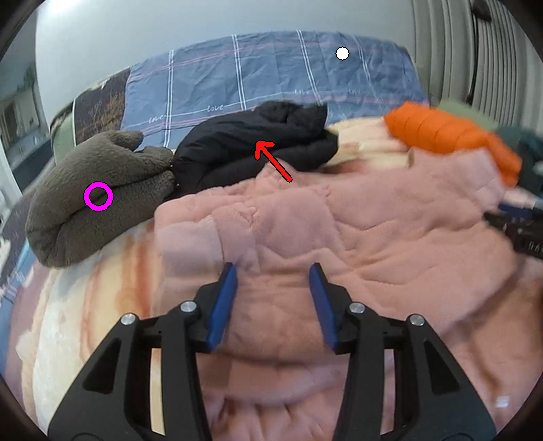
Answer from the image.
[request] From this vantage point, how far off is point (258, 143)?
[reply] 0.254 metres.
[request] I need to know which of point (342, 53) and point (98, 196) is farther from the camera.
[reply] Point (342, 53).
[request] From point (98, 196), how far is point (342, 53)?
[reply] 1.108 metres.
